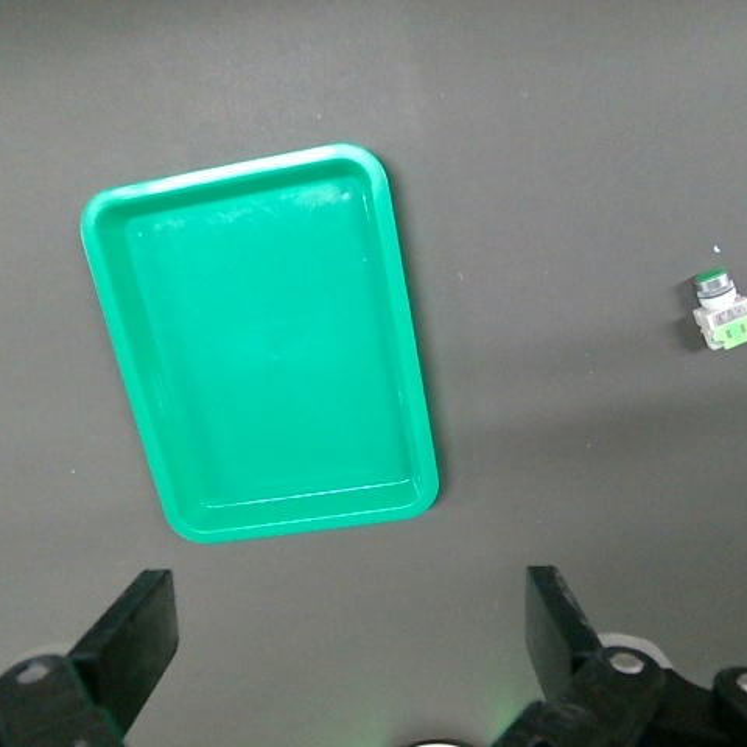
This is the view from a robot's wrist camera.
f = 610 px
In the wrist camera view, aligning the jaws with the green button near <721, 312> takes a move of 28.1 centimeters right and 8.9 centimeters up.
Counting only the direction the gripper points, the green button near <721, 312> is ahead of the jaw tips by 33.6 centimeters.
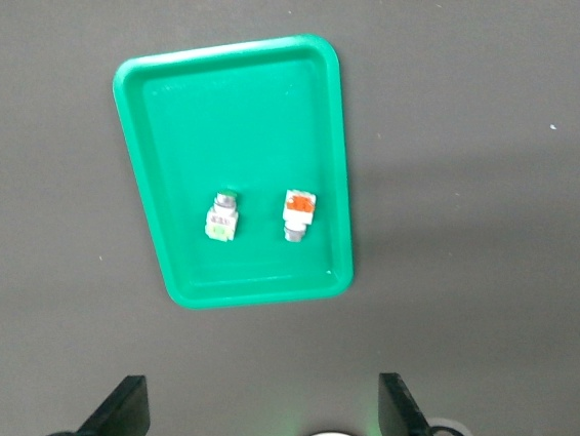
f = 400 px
In the wrist camera view, aligning the jaws with the green tray near <255, 91> takes a move of 3.2 centimeters left and 22.7 centimeters up.
Counting only the direction the gripper points, the green tray near <255, 91> is ahead of the jaw tips by 33.9 centimeters.
